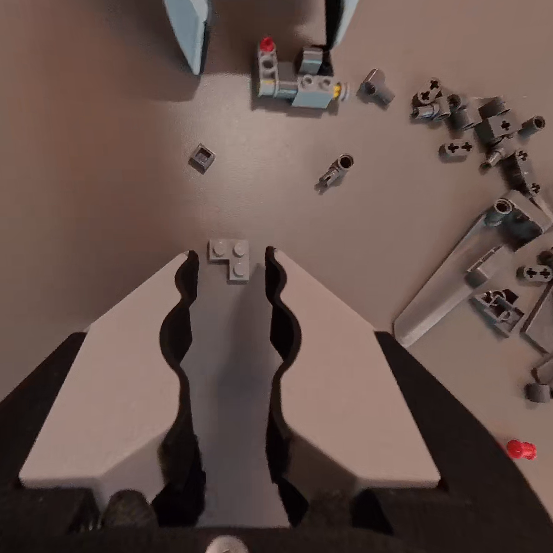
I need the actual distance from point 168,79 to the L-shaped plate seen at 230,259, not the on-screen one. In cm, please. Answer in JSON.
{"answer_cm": 8.0}
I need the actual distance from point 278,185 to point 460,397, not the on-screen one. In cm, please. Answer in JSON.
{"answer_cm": 12.3}
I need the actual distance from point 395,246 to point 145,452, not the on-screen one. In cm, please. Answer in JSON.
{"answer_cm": 14.6}
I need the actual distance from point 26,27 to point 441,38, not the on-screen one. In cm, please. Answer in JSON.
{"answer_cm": 18.5}
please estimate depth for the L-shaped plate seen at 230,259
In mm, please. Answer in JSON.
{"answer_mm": 156}
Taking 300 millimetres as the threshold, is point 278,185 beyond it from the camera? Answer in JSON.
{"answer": false}
